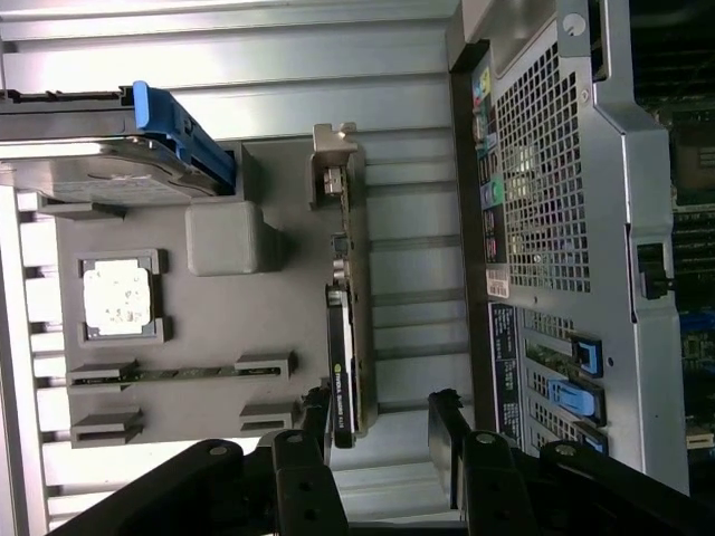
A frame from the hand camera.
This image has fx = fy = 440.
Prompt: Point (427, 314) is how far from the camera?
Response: ~32.3 cm

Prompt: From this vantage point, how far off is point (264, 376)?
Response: ~28.7 cm

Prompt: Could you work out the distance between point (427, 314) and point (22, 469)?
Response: ~31.6 cm

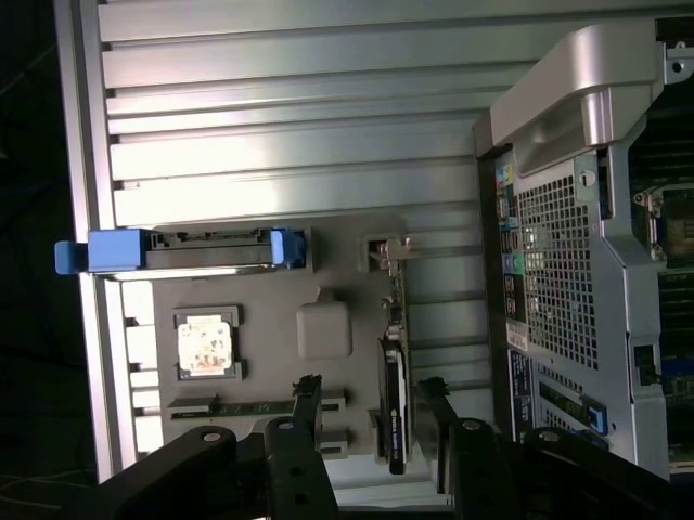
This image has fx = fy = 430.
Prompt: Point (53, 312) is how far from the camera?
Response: ~119.9 cm

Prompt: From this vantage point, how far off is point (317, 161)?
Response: ~37.1 cm

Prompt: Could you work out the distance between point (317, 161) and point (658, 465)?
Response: ~30.6 cm

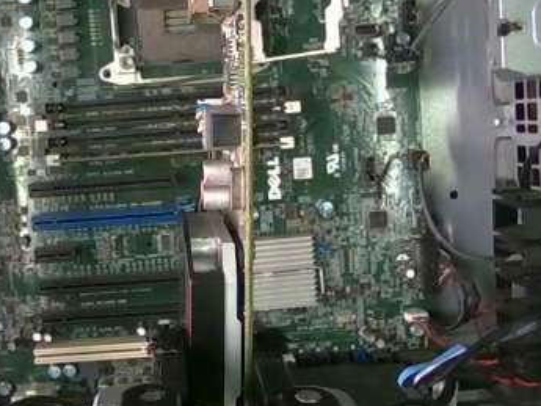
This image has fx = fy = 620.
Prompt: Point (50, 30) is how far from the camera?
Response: ~35.3 cm

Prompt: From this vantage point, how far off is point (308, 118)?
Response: ~38.4 cm

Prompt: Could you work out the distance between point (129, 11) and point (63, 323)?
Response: ~19.7 cm

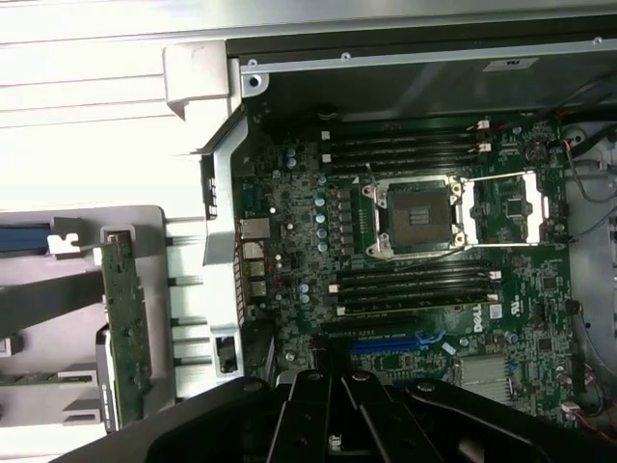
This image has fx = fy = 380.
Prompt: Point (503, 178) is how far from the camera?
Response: ~35.4 cm

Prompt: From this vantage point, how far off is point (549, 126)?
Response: ~35.5 cm

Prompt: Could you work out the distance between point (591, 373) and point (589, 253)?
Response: ~11.6 cm

